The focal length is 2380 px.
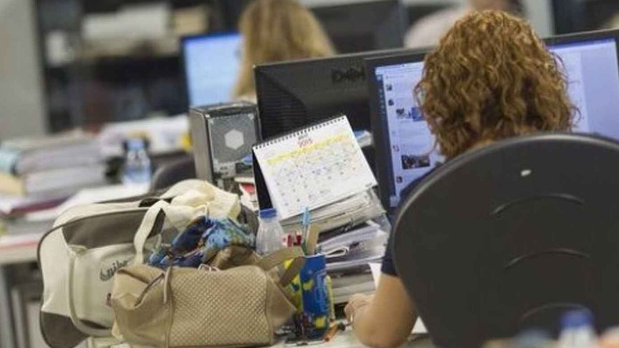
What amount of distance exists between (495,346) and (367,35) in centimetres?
626

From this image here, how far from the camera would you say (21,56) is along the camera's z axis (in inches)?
473

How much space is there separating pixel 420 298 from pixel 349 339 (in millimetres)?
520

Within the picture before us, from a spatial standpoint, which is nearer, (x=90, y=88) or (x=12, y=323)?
(x=12, y=323)

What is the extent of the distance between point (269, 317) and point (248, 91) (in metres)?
3.74

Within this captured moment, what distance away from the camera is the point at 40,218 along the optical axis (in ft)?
25.8

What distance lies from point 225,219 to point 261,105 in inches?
26.6

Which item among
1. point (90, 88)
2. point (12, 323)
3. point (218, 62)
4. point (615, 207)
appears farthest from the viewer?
point (90, 88)

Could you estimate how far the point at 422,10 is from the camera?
12.8 meters

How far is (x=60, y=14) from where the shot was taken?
12.3m

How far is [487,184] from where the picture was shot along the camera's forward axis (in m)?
3.92

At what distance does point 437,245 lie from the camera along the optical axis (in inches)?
157

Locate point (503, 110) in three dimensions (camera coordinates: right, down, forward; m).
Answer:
(0.35, -0.12, 4.33)

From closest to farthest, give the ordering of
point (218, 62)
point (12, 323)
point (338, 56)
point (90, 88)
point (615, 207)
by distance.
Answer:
point (615, 207) → point (338, 56) → point (12, 323) → point (218, 62) → point (90, 88)

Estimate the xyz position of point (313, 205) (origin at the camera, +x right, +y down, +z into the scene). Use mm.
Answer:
(8, 64, 4906)

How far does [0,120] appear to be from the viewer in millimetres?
11776

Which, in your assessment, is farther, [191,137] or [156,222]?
[191,137]

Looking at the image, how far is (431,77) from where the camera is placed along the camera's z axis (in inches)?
174

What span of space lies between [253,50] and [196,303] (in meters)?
3.94

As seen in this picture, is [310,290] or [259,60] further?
[259,60]

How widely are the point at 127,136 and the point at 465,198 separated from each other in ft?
17.9

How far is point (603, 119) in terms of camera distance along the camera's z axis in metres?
5.34

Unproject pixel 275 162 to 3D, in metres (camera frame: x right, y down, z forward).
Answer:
(-0.07, -0.02, 4.96)
